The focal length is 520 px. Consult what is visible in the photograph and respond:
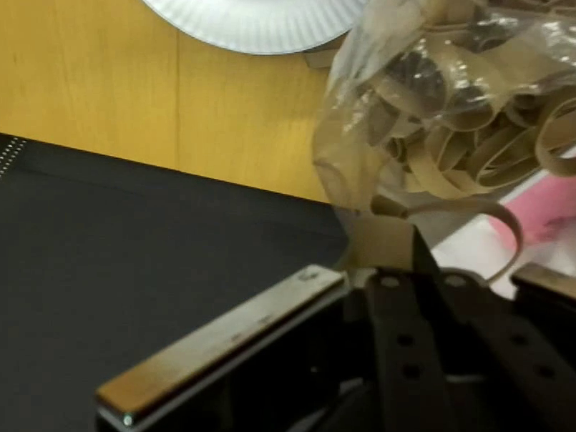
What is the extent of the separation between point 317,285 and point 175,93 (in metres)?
0.406

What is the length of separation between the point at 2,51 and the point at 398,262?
48.2cm

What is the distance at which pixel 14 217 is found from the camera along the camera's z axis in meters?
0.572

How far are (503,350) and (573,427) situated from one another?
21mm

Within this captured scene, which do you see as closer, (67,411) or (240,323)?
(240,323)

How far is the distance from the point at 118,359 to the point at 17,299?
0.120 meters

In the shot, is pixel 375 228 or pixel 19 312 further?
pixel 19 312

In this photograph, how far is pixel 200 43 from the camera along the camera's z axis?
0.443m

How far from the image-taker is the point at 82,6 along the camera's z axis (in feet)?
1.432

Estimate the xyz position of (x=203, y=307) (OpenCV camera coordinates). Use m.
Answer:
(-0.086, 0.093, 0.539)

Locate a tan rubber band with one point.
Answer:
(380, 241)

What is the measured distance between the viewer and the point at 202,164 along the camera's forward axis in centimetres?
55.5

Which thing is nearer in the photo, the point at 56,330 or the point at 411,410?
the point at 411,410

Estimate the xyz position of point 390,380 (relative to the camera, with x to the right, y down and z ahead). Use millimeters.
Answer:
(17, 27, 86)

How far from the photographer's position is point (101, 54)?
0.471 m

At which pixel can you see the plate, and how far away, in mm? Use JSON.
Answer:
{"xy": [238, 24], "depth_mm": 413}

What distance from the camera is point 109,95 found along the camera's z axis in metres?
0.506

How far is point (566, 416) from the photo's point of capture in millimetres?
76

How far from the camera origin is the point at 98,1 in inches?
17.00
